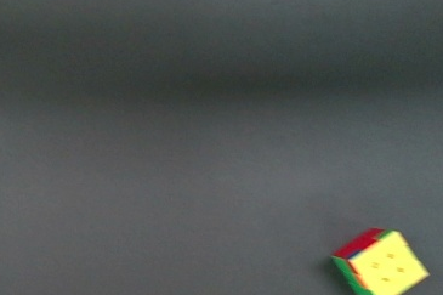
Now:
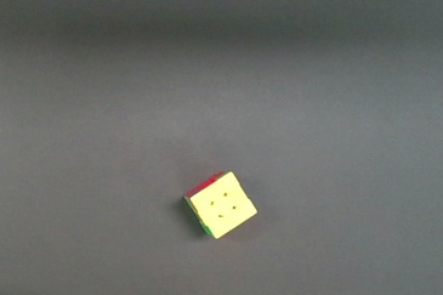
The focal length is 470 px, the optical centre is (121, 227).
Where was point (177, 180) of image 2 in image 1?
[324, 238]
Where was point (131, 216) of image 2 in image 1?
[274, 278]
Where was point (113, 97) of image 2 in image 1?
[253, 153]
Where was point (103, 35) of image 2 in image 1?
[241, 89]
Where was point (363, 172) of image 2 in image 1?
out of view
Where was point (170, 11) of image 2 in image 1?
[312, 61]
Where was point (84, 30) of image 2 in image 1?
[220, 85]
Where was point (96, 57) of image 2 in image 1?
[234, 112]
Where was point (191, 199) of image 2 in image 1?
[349, 260]
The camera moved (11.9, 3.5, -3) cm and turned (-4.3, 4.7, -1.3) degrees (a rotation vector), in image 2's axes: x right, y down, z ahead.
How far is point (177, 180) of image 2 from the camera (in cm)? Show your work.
Same point in image 1: (324, 238)
Lens distortion: small
With the camera's turn undone = (324, 238) rotated by (4.3, -4.7, 1.3) degrees = (280, 207)
Parallax in x = 280 − 177 = 103 px
Pixels from centre = 280 − 121 = 159 px
Depth = (focal length × move right − pixels from centre × move ahead) / parallax = (470 × 11.9 − 159 × (-3)) / 103 = (5593 − (-477)) / 103 = 6070 / 103 = 58.9 cm
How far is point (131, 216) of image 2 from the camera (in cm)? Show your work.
Same point in image 1: (274, 278)
Lens distortion: small
With the camera's turn undone = (274, 278) rotated by (4.3, -4.7, 1.3) degrees = (231, 245)
Parallax in x = 231 − 131 = 100 px
Pixels from centre = 231 − 121 = 110 px
Depth = (focal length × move right − pixels from centre × move ahead) / parallax = (470 × 11.9 − 110 × (-3)) / 100 = (5593 − (-330)) / 100 = 5923 / 100 = 59.2 cm
